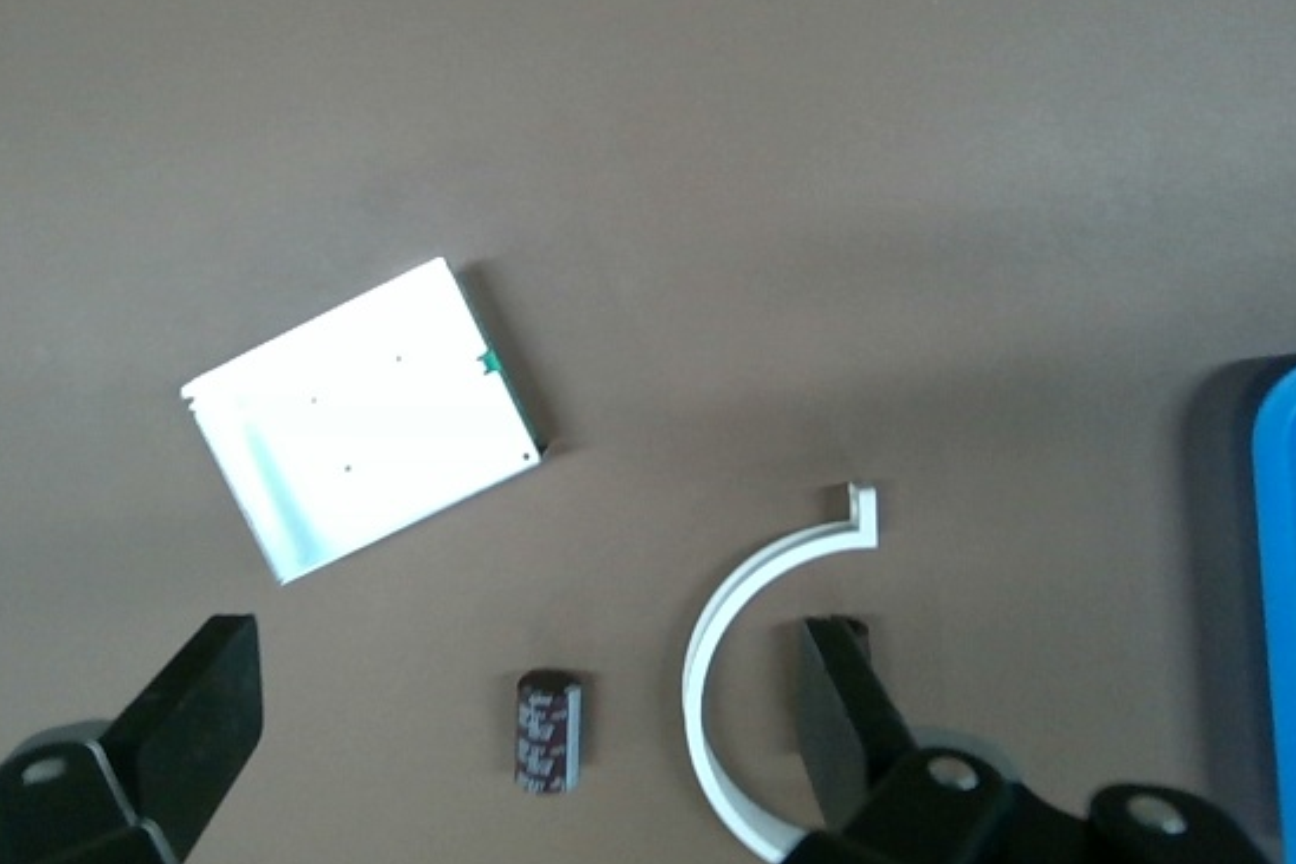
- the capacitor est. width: 3 centimeters.
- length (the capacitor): 5 centimeters.
